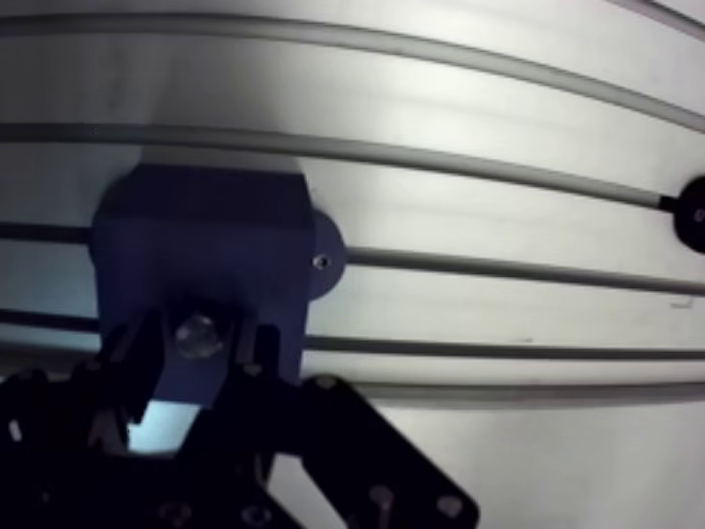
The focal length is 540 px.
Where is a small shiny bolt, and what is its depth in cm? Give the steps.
Location: (197, 336)
Edges: (176, 348), (215, 328)
Size in the image = sqrt((215 - 176)^2 + (348 - 328)^2) = 44 px
Actual size ≈ 1.5 cm
Depth = focal length * actual size / size in the image = 540 * 1.5 / 44 = 18.4 cm
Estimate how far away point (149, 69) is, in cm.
21.1
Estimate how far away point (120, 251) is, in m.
0.168
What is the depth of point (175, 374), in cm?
18.9
